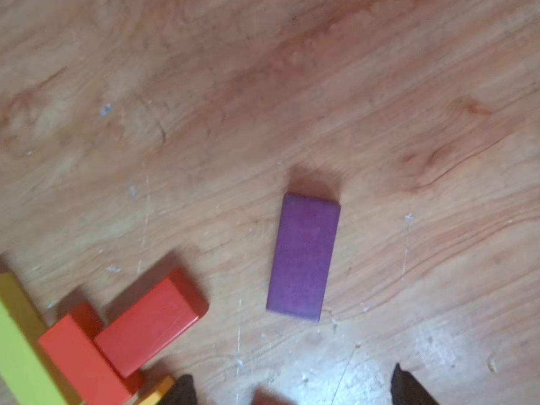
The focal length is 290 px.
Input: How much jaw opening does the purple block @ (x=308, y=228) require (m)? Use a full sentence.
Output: A grasp on the purple block @ (x=308, y=228) requires a jaw opening of about 0.03 meters.
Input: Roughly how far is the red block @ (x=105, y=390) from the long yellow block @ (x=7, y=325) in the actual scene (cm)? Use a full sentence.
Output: The real-world distance between the red block @ (x=105, y=390) and the long yellow block @ (x=7, y=325) is approximately 7 centimeters.
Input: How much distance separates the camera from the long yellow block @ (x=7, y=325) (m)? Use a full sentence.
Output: Looking through the camera, the long yellow block @ (x=7, y=325) is about 0.17 meters away.
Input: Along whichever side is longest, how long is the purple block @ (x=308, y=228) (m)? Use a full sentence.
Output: The physical length of the purple block @ (x=308, y=228) comes to roughly 0.06 meters.
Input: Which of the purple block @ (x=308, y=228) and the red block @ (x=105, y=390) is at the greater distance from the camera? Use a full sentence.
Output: Of the two, the purple block @ (x=308, y=228) and the red block @ (x=105, y=390), the farther is the red block.
